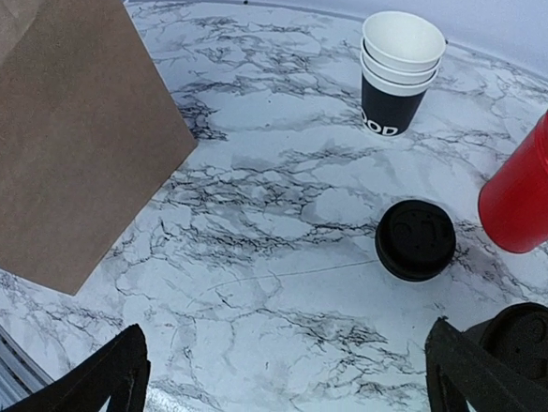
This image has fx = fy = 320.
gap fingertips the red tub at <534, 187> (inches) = 10.7
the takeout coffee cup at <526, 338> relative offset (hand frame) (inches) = right: 6.8, down: 3.3, forward: 1.6
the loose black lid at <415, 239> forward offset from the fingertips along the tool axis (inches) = 7.4
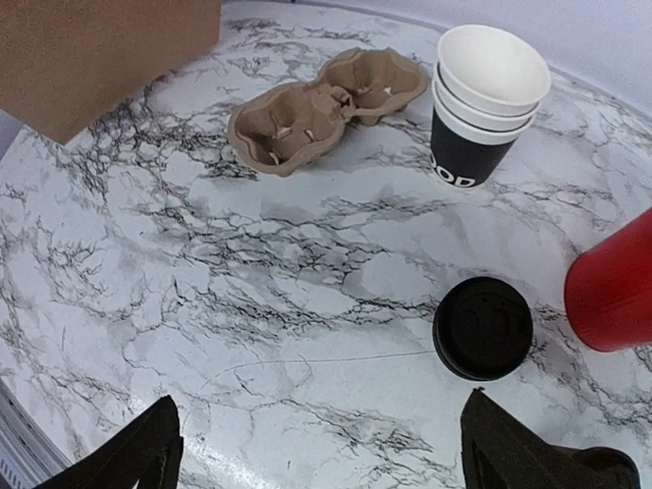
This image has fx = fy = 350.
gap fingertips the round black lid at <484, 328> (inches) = 8.2
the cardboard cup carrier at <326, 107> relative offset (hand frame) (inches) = right: 0.4, up: 2.4, forward: 11.6
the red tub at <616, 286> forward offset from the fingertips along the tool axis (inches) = 4.0
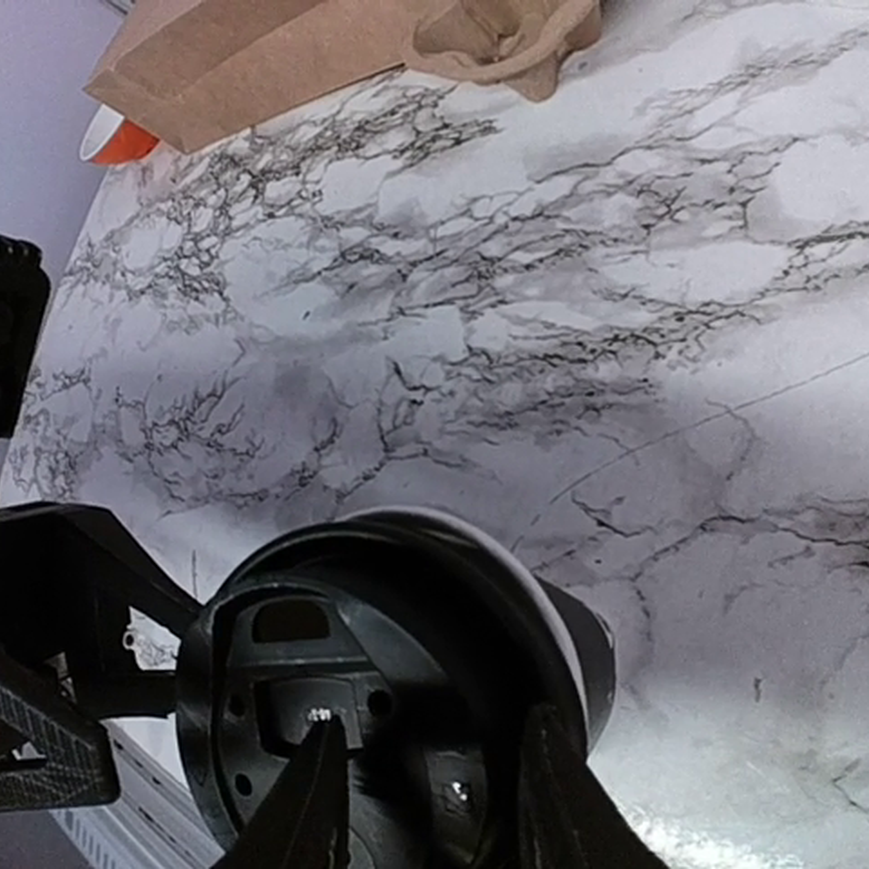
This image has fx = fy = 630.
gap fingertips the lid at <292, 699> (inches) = 1.2
